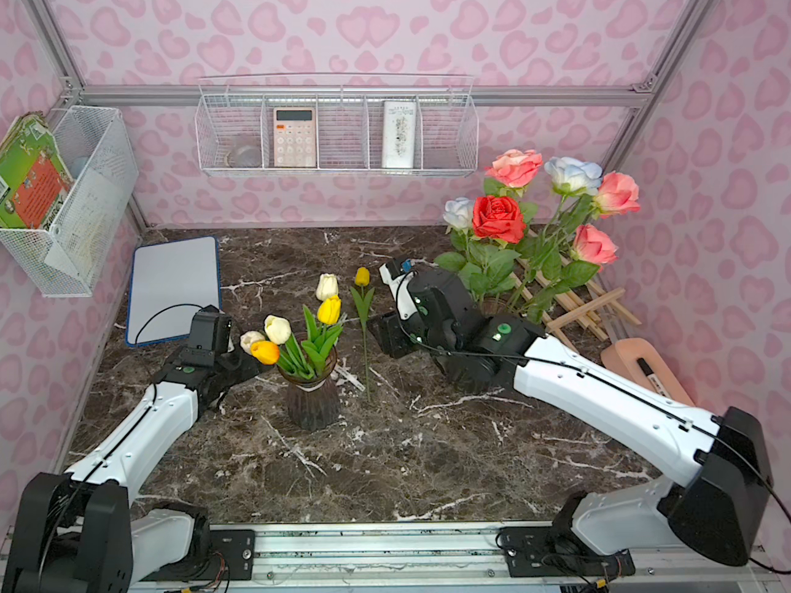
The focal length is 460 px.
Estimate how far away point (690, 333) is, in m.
0.910
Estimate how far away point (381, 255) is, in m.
1.170
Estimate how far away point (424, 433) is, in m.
0.880
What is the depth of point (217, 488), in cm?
82.1
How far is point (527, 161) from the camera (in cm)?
68.0
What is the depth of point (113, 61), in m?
0.936
